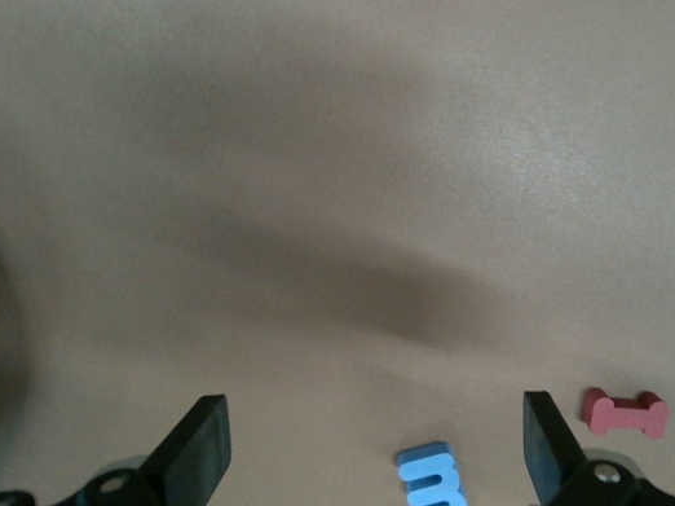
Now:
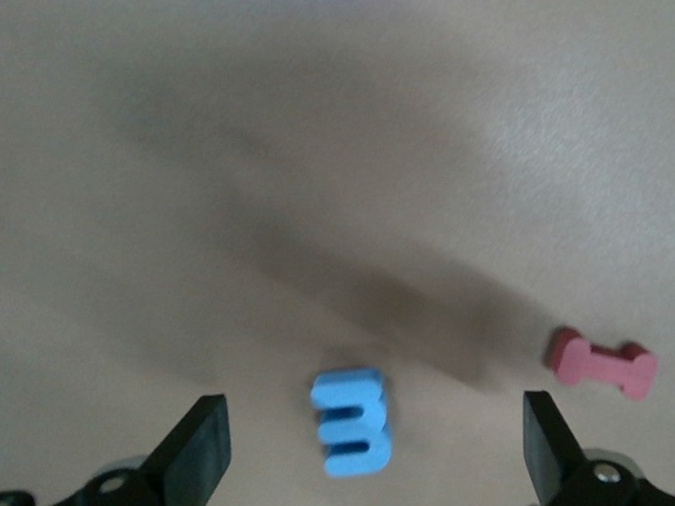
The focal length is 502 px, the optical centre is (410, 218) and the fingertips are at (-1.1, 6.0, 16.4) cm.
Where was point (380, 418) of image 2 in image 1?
[455, 482]
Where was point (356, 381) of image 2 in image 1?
[432, 455]
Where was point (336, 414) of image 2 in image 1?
[420, 483]
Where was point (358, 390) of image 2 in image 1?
[435, 462]
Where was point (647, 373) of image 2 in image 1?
[661, 416]
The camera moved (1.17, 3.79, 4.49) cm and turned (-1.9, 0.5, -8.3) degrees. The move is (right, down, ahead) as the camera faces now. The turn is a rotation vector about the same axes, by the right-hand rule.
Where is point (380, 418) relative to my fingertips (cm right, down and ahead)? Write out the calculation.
Match in image 1: (455, 482)
Lens distortion: small
Corrected for the turn = (455, 482) rotated by (1.9, -0.5, 8.3) degrees = (413, 464)
Shift in y = 464 − 418 = 46 px
Pixels from centre = 464 − 218 = 246 px
Depth = (focal length × move down − pixels from centre × move ahead) / shift = (502 × 3.79 − 246 × 4.49) / 46 = (1902.58 − 1104.54) / 46 = 798.04 / 46 = 17.3 cm
Right of the camera = (x − centre x) × depth / focal length = (380 − 410) × 17.3 / 502 = -1.0 cm
Down from the camera = (y − centre y) × depth / focal length = (418 − 218) × 17.3 / 502 = 6.9 cm
From the fingertips = (right, down, depth) − fingertips = (-1.0, 6.9, 17.3) − (-1.1, 6.0, 16.4) = (0.1, 0.9, 0.9) cm
Would the fingertips close on that exact spot? maybe
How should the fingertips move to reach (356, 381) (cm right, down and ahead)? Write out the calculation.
Match in image 1: (432, 455)
Lens distortion: small
Corrected for the turn = (432, 455) rotated by (1.9, -0.5, 8.3) degrees = (395, 435)
Shift in y = 435 − 381 = 54 px
Pixels from centre = 435 − 218 = 217 px
Depth = (focal length × move down − pixels from centre × move ahead) / shift = (502 × 3.79 − 217 × 4.49) / 54 = (1902.58 − 974.33) / 54 = 928.25 / 54 = 17.2 cm
Right of the camera = (x − centre x) × depth / focal length = (356 − 410) × 17.2 / 502 = -1.9 cm
Down from the camera = (y − centre y) × depth / focal length = (381 − 218) × 17.2 / 502 = 5.6 cm
From the fingertips = (right, down, depth) − fingertips = (-1.9, 5.6, 17.2) − (-1.1, 6.0, 16.4) = (-0.8, -0.4, 0.8) cm
Would the fingertips close on that exact spot? maybe
